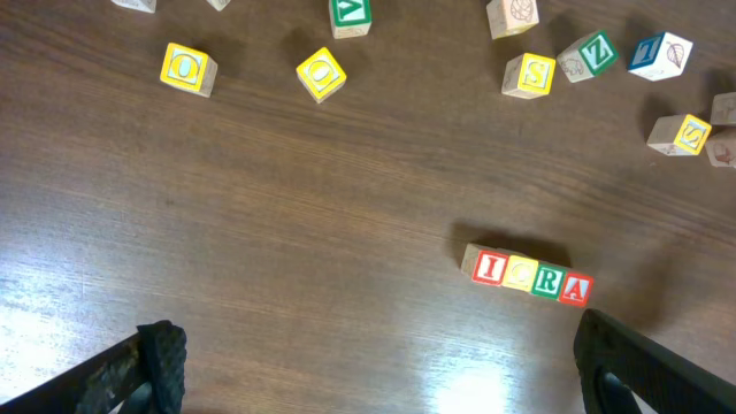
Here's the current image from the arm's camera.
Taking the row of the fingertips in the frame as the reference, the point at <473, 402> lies below it.
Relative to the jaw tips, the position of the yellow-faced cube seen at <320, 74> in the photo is higher.
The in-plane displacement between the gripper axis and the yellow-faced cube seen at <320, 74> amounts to 4.0 cm to the left and 3.6 cm up.
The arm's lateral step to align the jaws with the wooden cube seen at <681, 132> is 29.6 cm to the right.
